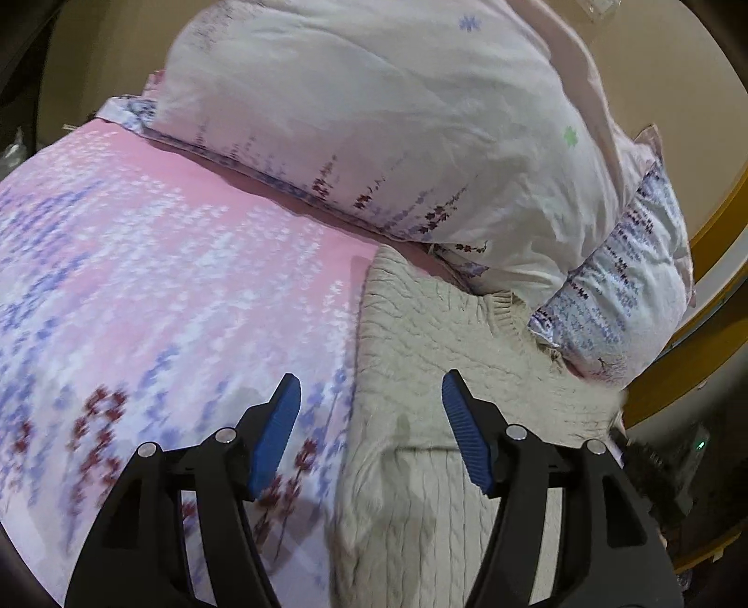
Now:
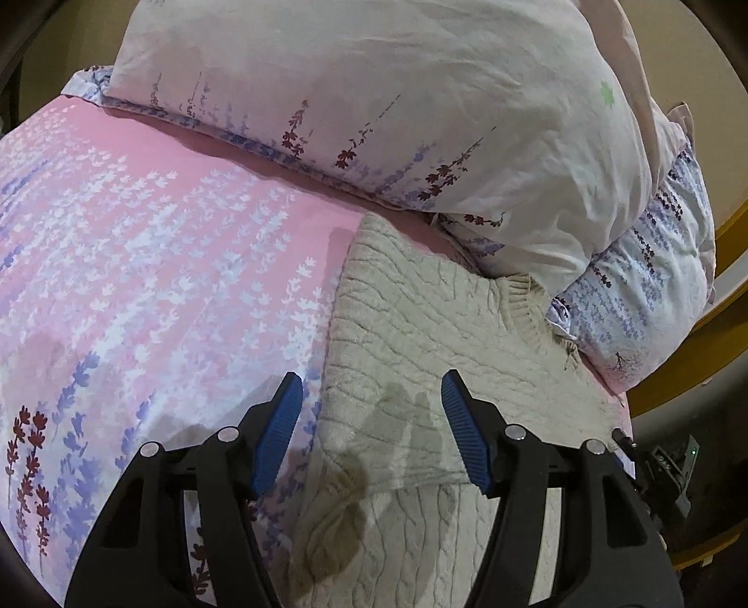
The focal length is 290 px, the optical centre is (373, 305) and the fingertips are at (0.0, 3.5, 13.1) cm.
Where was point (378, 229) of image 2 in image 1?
[390, 257]
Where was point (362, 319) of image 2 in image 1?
[383, 323]
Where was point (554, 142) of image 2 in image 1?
[525, 183]
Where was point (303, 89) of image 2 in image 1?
[333, 146]
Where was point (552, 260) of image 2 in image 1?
[529, 278]
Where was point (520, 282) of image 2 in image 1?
[503, 297]
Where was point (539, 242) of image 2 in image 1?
[518, 263]
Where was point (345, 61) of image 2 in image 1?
[366, 126]
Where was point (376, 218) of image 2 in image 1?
[388, 248]
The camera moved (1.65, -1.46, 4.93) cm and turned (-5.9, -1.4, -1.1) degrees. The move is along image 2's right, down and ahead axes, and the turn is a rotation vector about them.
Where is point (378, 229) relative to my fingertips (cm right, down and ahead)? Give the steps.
Same point in image 1: (390, 257)
Lens distortion: small
With the camera's turn undone = (390, 257) rotated by (5.9, 1.4, 1.1) degrees = (399, 226)
Disparity in x = 399 - 378 = 21 px
Pixels from centre = 399 - 373 = 26 px
Depth = (focal length · move right - pixels from centre · move ahead) / disparity = (290 · 1.65 - 26 · 4.93) / 21 = (478.5 - 128.18) / 21 = 350.32 / 21 = 16.7 cm
Right of the camera = (x - centre x) · depth / focal length = (378 - 373) · 16.7 / 290 = 0.3 cm
Down from the camera = (y - centre y) · depth / focal length = (229 - 305) · 16.7 / 290 = -4.4 cm
From the fingertips = (right, down, depth) - fingertips = (0.3, -4.4, 16.7) - (0.0, 3.5, 13.1) = (0.3, -7.9, 3.6) cm
Would closing now pinch that exact spot? no
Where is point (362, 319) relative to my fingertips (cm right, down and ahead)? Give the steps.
Same point in image 1: (383, 323)
Lens distortion: small
With the camera's turn undone = (383, 323) rotated by (5.9, 1.4, 1.1) degrees = (390, 293)
Disparity in x = 390 - 362 = 28 px
Pixels from centre = 390 - 373 = 17 px
Depth = (focal length · move right - pixels from centre · move ahead) / disparity = (290 · 1.65 - 17 · 4.93) / 28 = (478.5 - 83.81) / 28 = 394.69 / 28 = 14.1 cm
Right of the camera = (x - centre x) · depth / focal length = (362 - 373) · 14.1 / 290 = -0.5 cm
Down from the camera = (y - centre y) · depth / focal length = (319 - 305) · 14.1 / 290 = 0.7 cm
From the fingertips = (right, down, depth) - fingertips = (-0.5, 0.7, 14.1) - (0.0, 3.5, 13.1) = (-0.5, -2.8, 1.0) cm
Would closing now pinch that exact spot? no
